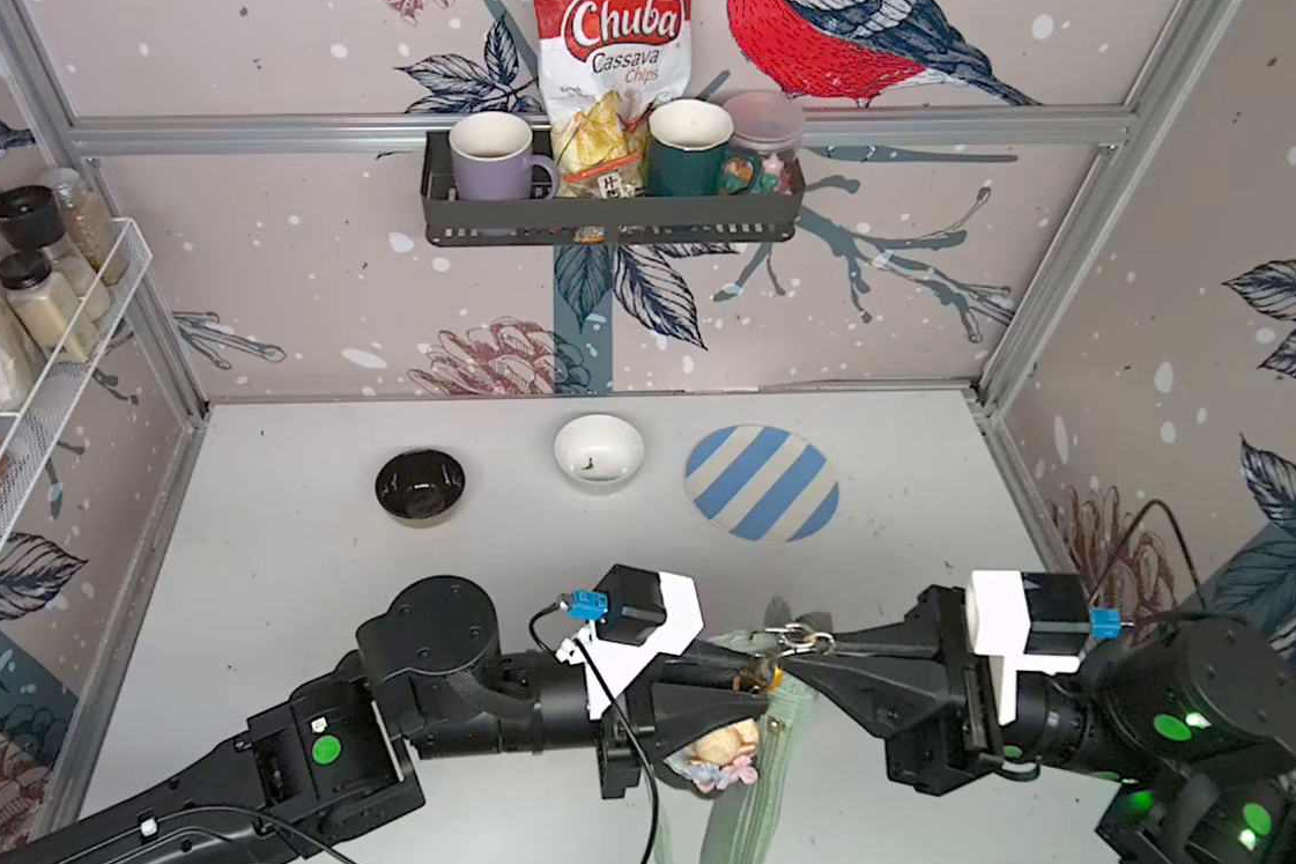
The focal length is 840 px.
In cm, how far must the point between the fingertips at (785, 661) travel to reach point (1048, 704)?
13.7
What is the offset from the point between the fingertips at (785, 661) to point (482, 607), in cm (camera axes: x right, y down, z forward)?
-16.5, -3.6, -3.9
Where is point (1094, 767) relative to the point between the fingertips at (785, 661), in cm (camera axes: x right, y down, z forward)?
16.5, 5.5, -1.1
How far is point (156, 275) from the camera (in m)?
1.107
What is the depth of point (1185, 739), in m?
0.402
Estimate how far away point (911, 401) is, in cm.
123.0
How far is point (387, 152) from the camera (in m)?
1.014
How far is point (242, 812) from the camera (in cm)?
43.2
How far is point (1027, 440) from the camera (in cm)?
122.2
